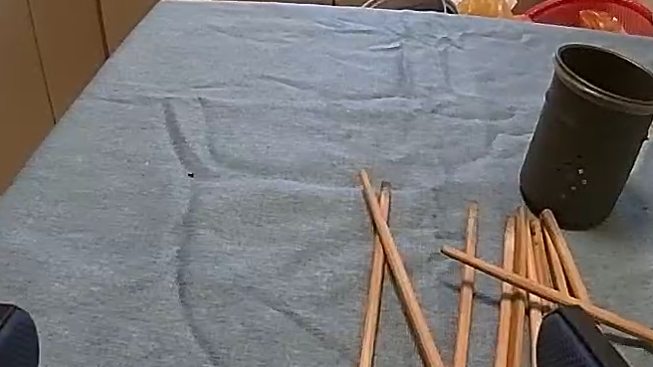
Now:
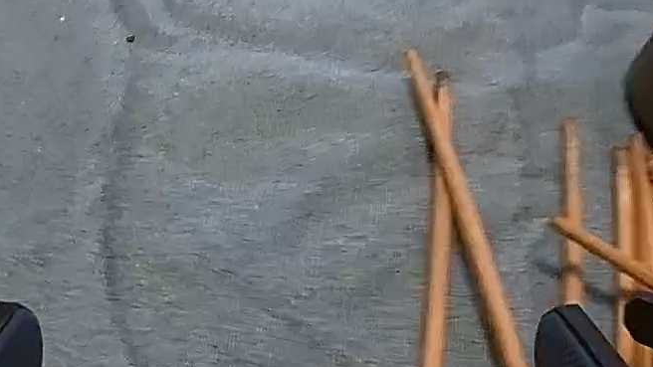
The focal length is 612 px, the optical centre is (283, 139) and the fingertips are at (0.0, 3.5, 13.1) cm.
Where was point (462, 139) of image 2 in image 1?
[395, 219]
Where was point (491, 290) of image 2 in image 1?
[408, 297]
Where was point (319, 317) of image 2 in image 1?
[303, 310]
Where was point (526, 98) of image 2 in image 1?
[443, 194]
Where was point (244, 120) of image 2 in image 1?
[260, 215]
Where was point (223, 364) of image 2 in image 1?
[246, 332]
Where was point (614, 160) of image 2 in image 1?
[505, 223]
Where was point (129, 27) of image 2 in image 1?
[190, 168]
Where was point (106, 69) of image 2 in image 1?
[177, 190]
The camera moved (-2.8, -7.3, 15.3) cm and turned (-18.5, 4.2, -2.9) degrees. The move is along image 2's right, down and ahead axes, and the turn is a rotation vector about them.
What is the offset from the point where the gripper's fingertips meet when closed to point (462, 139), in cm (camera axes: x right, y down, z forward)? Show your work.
Same point in image 1: (395, 219)
Lens distortion: small
Without the rotation = (395, 219) rotated by (18.5, -4.2, 2.9) degrees = (350, 24)
Disparity in y = 24 - 139 = -115 px
Pixels from centre = 24 - 139 = -115 px
Depth = (focal length × move down - pixels from centre × move ahead) / disparity = (612 × (-7.3) - (-115) × 15.3) / (-115) = (-4467.6 - (-1759.5)) / (-115) = -2708.1 / (-115) = 23.5 cm
Right of the camera ≈ 7.1 cm
Down from the camera ≈ 0.0 cm
From the fingertips = (right, down, depth) - fingertips = (7.1, 0.0, 23.5) - (0.0, 3.5, 13.1) = (7.1, -3.5, 10.4) cm
If I closed now, would that point be between the fingertips? no
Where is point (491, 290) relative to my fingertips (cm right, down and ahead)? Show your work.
Same point in image 1: (408, 297)
Lens distortion: noticeable, but triangulation still works here
Without the rotation = (408, 297) rotated by (18.5, -4.2, 2.9) degrees = (356, 100)
Disparity in y = 100 - 290 = -190 px
Pixels from centre = 100 - 139 = -39 px
Depth = (focal length × move down - pixels from centre × move ahead) / disparity = (612 × (-7.3) - (-39) × 15.3) / (-190) = (-4467.6 - (-596.7)) / (-190) = -3870.9 / (-190) = 20.4 cm
Right of the camera ≈ 7.4 cm
Down from the camera ≈ 5.4 cm
From the fingertips = (right, down, depth) - fingertips = (7.4, 5.4, 20.4) - (0.0, 3.5, 13.1) = (7.4, 1.9, 7.3) cm
If I closed now, would that point be between the fingertips? no
